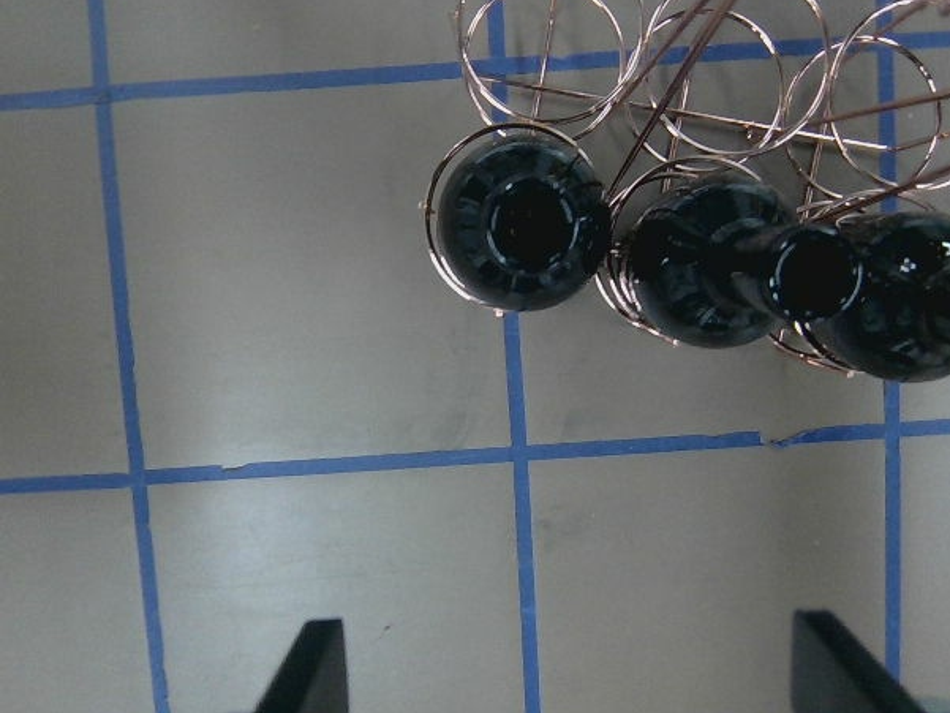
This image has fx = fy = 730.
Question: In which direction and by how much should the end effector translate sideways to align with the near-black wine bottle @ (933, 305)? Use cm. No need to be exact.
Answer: Right 14 cm

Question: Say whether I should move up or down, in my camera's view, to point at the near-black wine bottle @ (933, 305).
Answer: Up

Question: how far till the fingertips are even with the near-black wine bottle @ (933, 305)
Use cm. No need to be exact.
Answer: ~11 cm

